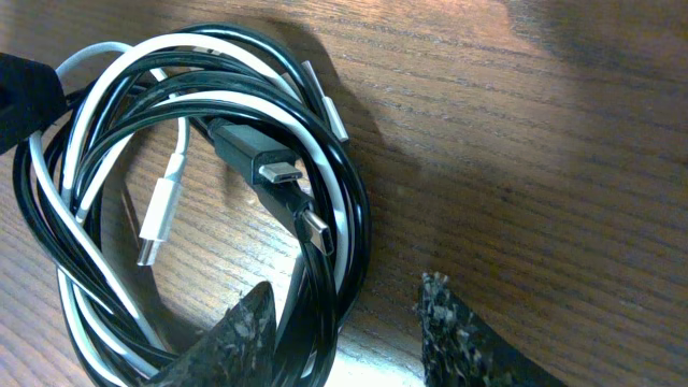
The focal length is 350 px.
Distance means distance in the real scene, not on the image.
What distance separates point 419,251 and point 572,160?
4.5cm

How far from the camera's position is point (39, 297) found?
145mm

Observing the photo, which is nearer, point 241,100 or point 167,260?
point 241,100

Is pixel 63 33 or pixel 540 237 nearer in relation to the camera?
pixel 540 237

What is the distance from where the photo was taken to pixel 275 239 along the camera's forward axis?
111 mm

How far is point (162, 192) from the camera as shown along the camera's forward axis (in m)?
0.114

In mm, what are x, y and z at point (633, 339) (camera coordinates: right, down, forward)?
(70, 35, 83)

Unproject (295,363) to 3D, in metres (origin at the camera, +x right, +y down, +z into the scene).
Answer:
(-0.011, 0.042, 0.086)

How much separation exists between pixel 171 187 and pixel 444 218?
0.087 metres

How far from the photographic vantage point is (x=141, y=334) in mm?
110

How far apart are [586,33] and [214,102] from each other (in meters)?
0.093

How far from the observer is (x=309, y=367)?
0.287ft

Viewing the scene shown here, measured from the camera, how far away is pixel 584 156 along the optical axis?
0.086m

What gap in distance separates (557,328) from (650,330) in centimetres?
1.9

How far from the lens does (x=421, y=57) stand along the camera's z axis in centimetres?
9.7

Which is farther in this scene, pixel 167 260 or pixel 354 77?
pixel 167 260

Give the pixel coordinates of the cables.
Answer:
[269, 167]

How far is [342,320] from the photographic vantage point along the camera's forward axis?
0.092 metres
